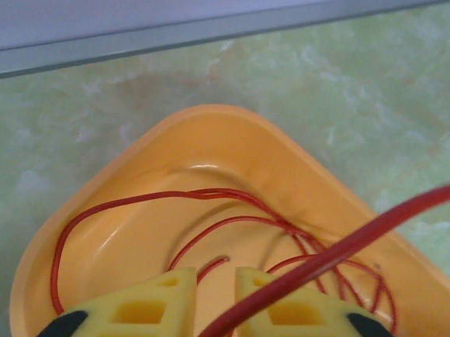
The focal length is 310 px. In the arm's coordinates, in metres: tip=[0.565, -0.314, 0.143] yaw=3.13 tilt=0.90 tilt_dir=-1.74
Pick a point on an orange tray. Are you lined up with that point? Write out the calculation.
Orange tray: at (209, 145)
Where the gripper would land if it went straight down: (181, 275)
Offset right in the image ≈ 0.010 m
Offset up in the image ≈ 0.078 m
Image right, in the arm's axes = (cos(yaw), sin(yaw)) = (cos(3.13), sin(3.13)) = (-1.000, 0.012)
Image up, in the arm's axes = (-sin(yaw), cos(yaw)) = (-0.012, -1.000)
Move = offset right · image right + offset up · image up = 0.010 · (-1.000, 0.012) + 0.078 · (-0.012, -1.000) = (-0.011, -0.078) m
New position = tip + move = (0.565, -0.314) + (-0.011, -0.078) = (0.554, -0.392) m
Distance to move = √((-0.011)² + (-0.078)²) = 0.079 m
Lined up (within 0.02 m)? 0.079 ≥ 0.02, so no
